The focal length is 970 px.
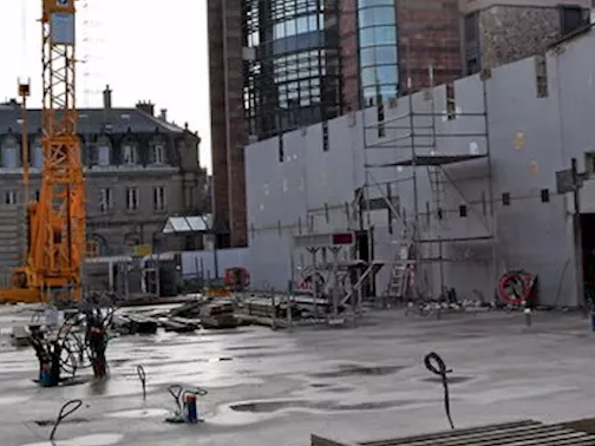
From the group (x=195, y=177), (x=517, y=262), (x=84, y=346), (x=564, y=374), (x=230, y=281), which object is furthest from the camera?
(x=195, y=177)

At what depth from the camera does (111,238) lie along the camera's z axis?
64.6 metres

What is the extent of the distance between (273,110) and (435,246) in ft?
90.2

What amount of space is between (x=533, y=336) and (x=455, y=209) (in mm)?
12401

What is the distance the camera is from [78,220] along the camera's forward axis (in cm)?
4163

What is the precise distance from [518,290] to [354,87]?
28228 mm

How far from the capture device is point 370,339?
2070cm

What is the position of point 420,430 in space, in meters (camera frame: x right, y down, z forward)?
(1.22, 2.04, 9.55)

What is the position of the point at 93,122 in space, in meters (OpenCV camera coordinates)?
(-13.39, -6.80, 68.48)

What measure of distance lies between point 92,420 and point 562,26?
41.5 m

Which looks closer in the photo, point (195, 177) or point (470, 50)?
point (470, 50)

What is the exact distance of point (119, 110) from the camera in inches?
2782

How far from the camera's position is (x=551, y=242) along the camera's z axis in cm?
2619

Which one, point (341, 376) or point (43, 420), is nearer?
point (43, 420)

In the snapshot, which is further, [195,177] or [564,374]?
[195,177]

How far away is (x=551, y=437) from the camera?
8.06 meters

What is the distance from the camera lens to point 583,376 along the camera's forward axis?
12488 mm

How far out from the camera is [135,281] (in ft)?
160

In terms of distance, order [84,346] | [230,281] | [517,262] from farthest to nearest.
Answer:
[230,281]
[517,262]
[84,346]

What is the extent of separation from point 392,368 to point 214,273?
125 ft

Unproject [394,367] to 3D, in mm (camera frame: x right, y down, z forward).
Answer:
(1526, 2259, 15191)

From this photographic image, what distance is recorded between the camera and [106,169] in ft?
214

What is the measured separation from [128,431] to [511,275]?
59.5 ft
